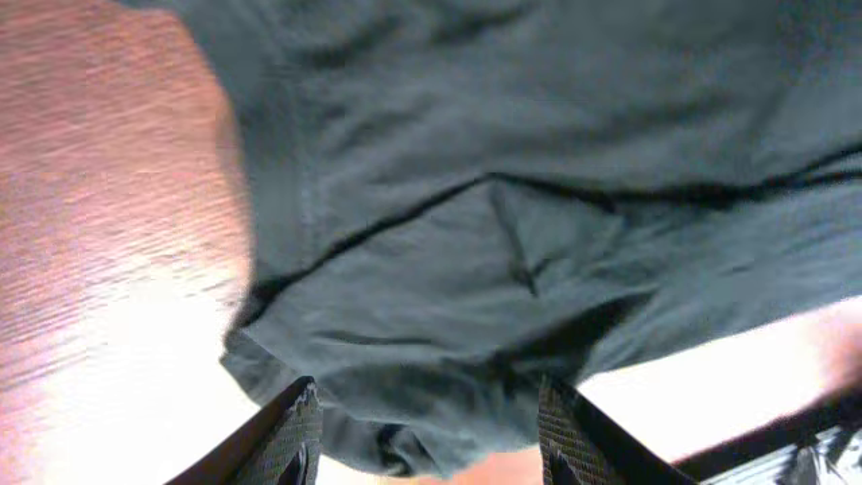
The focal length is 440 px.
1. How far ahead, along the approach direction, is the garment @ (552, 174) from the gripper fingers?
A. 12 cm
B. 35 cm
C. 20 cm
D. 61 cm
A
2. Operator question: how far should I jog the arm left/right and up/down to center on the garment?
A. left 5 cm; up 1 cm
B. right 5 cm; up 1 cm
B
